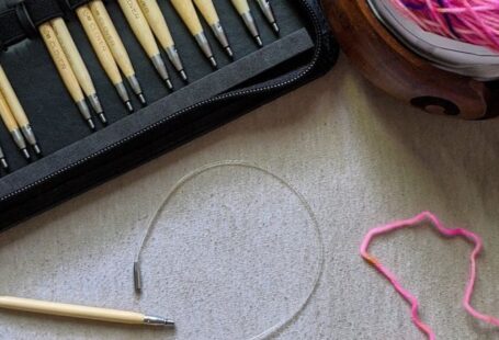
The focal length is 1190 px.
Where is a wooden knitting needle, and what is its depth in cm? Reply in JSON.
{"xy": [65, 70], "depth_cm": 60.3}
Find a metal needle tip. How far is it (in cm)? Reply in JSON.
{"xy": [158, 321], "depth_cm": 60.4}
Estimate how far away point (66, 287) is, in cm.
61.4
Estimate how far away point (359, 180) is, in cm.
62.0
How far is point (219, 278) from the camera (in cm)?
61.3
